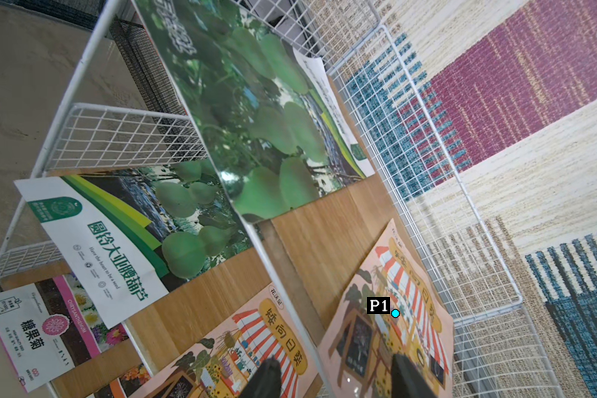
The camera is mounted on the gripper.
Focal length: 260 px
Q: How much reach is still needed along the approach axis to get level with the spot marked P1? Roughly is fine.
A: About 7 centimeters
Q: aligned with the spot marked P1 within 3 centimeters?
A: No
